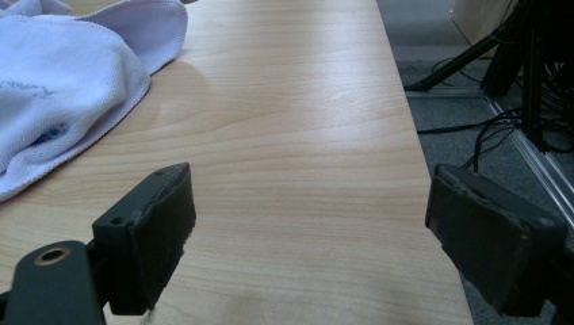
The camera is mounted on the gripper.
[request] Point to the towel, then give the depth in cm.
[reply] (x=61, y=81), 20cm
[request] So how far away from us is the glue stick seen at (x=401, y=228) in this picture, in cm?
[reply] This image doesn't seem to have a glue stick in it.
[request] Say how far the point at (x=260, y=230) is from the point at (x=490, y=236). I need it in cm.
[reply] 9cm
